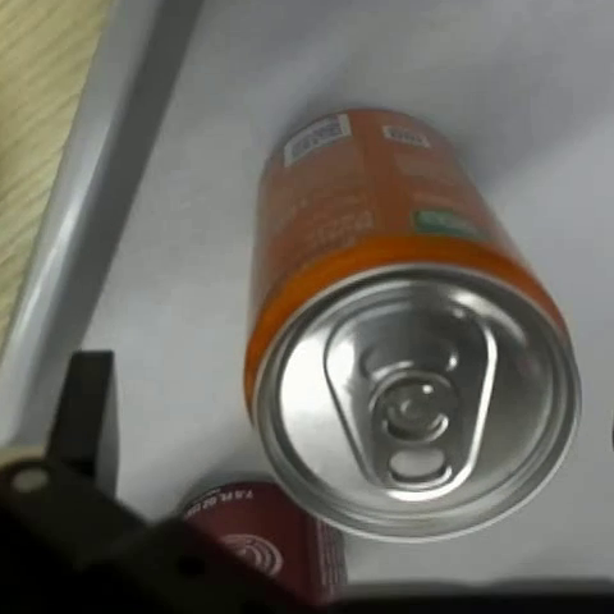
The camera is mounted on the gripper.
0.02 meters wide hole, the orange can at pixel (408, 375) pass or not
no

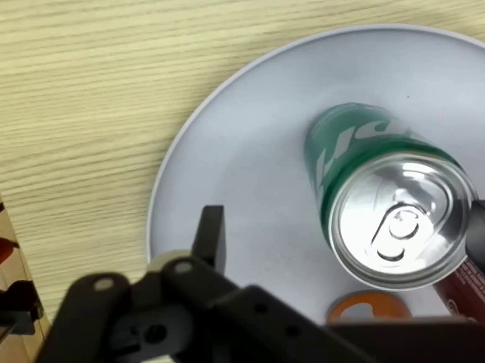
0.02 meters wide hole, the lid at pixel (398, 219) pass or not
no

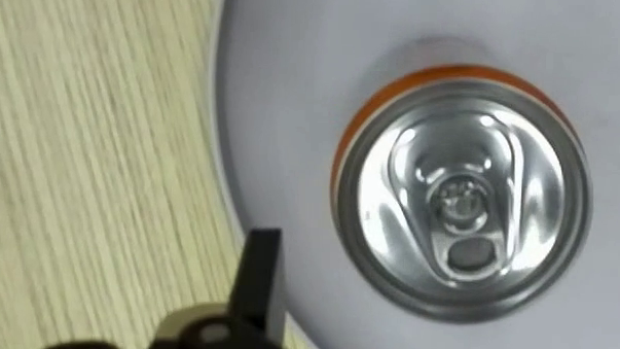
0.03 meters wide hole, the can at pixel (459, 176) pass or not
no

